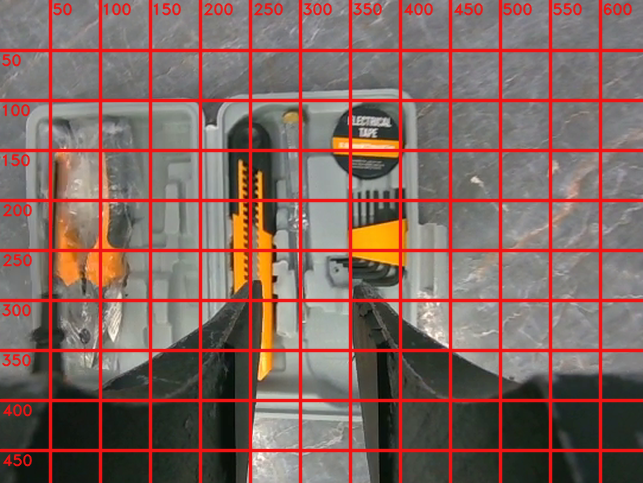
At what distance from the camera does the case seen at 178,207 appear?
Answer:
Its depth is about 29.7cm.
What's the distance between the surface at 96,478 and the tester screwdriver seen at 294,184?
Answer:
I get 25.9cm.
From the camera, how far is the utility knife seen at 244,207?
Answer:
Maybe 29.1cm.
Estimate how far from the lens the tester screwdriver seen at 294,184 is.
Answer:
Approximately 29.3cm.
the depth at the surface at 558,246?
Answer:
Approximately 29.7cm.
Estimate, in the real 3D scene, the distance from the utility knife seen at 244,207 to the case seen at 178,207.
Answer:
approx 4.4cm
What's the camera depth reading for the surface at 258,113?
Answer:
It's about 29.2cm away.
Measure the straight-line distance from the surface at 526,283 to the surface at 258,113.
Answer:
Around 20.3cm.
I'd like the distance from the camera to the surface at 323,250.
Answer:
About 29.2cm.
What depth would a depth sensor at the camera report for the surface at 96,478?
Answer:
Roughly 4.1cm.
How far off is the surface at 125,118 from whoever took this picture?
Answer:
I'd estimate 29.4cm.
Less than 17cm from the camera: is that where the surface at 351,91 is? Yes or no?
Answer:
no
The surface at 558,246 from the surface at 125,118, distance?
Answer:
Just about 28.9cm.
